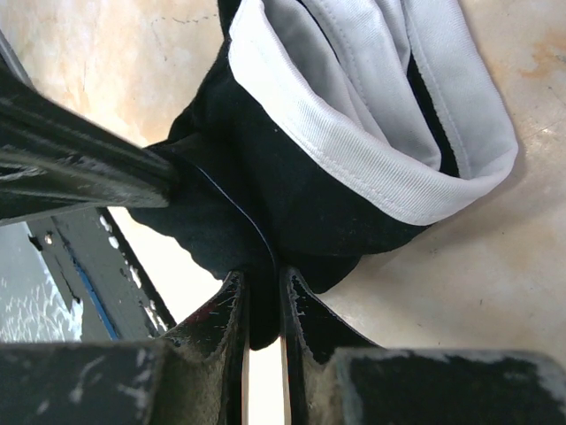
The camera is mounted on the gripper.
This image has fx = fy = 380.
[INFO] point column 22, row 67 camera depth: 0.329 meters
[INFO] distance from camera to point column 143, row 53: 0.208 meters
[INFO] lens-to-point column 323, row 230 distance: 0.121 meters
